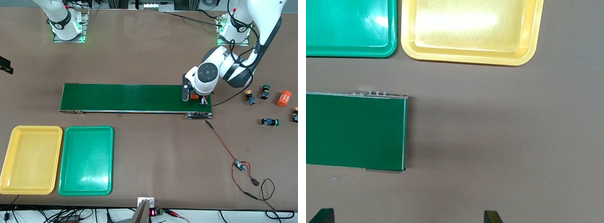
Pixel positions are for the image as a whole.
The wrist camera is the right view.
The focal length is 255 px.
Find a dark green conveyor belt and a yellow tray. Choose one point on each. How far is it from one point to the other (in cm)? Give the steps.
Dark green conveyor belt: pixel (309, 126), depth ≈ 50.9 cm
Yellow tray: pixel (473, 12), depth ≈ 50.3 cm
Difference in the image plane ≈ 40.0 cm
Depth difference = 50.9 - 50.3 = 0.6 cm
Straight-line distance = √(difference in the image plane² + depth difference²) = √(40.0² + 0.6²) = 40.0 cm
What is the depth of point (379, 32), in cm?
52.3
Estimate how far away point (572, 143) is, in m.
0.561
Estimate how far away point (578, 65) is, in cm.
51.9
